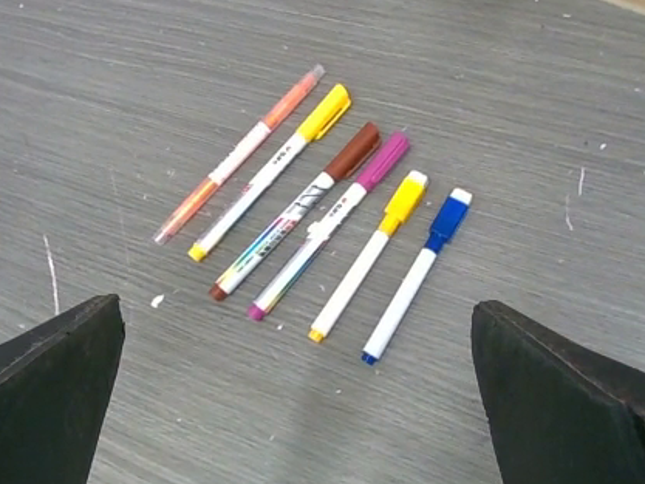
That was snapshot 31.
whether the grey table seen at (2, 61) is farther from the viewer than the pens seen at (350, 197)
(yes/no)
yes
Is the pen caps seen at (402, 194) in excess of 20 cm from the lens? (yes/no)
yes
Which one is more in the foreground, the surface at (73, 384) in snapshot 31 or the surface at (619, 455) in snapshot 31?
surface at (619, 455) in snapshot 31
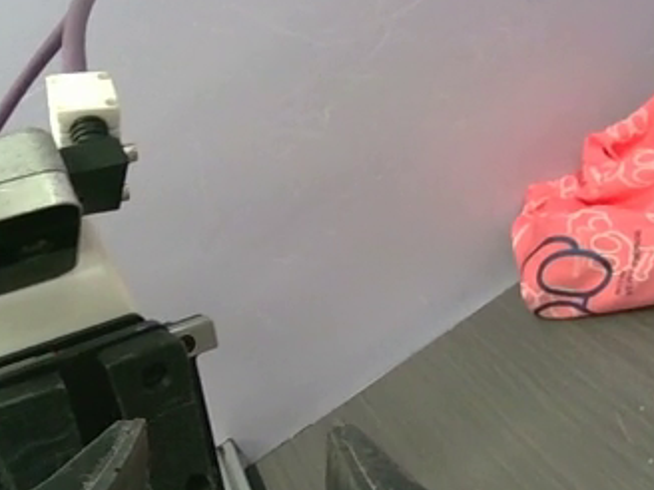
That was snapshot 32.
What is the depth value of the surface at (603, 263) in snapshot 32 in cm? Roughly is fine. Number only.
74
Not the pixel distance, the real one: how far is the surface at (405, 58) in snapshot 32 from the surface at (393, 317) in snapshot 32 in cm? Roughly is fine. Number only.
28
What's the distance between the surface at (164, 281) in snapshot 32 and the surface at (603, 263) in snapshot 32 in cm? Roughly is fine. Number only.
43
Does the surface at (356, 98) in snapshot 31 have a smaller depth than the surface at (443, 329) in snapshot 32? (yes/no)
yes
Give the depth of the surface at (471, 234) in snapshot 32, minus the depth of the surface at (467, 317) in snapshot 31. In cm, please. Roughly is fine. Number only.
57
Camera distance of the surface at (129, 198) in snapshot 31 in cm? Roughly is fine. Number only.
39
